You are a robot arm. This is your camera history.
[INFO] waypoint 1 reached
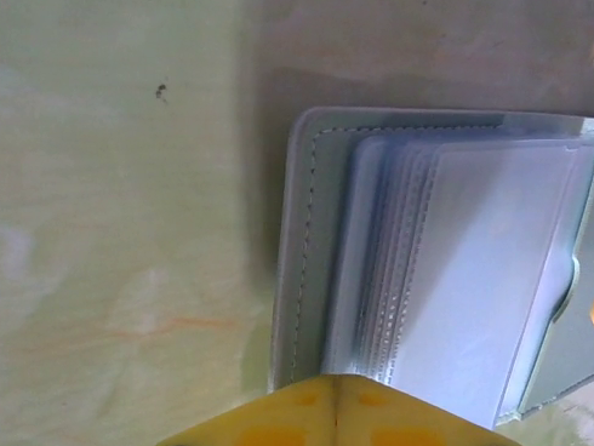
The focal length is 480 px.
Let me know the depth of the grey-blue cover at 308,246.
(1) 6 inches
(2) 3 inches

(2) 3 inches

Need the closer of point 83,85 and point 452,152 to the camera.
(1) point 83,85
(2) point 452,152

(1) point 83,85

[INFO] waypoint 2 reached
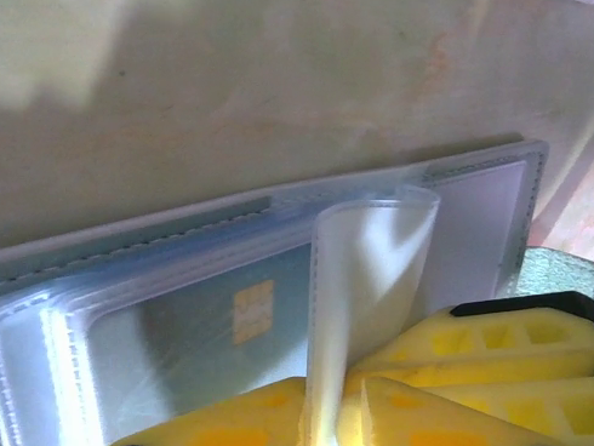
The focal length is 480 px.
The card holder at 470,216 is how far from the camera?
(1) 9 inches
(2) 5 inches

(2) 5 inches

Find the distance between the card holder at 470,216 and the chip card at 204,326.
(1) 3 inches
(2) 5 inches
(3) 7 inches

(1) 3 inches

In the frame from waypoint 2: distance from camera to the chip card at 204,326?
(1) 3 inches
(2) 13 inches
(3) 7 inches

(1) 3 inches

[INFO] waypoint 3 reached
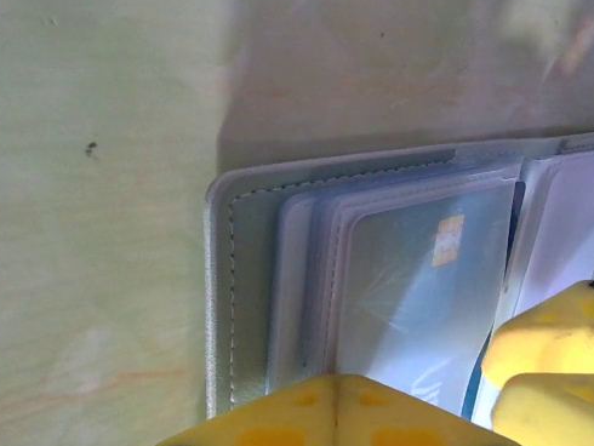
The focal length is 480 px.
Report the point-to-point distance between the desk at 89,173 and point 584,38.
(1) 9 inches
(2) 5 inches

(2) 5 inches

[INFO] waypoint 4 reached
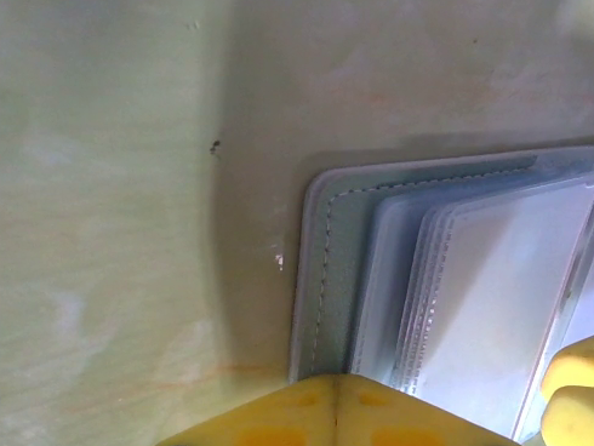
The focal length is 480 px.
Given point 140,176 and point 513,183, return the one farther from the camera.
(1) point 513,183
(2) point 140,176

(1) point 513,183

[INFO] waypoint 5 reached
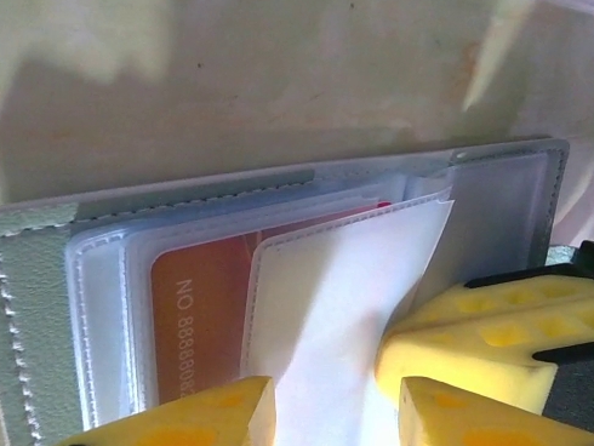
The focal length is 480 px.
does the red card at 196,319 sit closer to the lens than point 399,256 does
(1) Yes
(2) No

(1) Yes

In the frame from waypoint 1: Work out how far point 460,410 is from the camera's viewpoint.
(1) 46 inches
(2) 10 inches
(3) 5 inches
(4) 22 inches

(3) 5 inches

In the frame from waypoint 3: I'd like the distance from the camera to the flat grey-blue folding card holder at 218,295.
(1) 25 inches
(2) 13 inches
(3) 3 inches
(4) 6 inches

(3) 3 inches

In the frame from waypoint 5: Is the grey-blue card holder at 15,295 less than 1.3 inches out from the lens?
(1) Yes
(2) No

(2) No

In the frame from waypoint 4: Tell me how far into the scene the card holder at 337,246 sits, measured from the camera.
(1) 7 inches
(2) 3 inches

(2) 3 inches

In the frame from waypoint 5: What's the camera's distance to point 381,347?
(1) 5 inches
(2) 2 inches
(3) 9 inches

(1) 5 inches

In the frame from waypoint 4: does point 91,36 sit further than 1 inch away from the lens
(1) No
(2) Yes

(2) Yes

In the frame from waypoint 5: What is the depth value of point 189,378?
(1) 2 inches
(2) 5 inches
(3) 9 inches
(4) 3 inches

(4) 3 inches

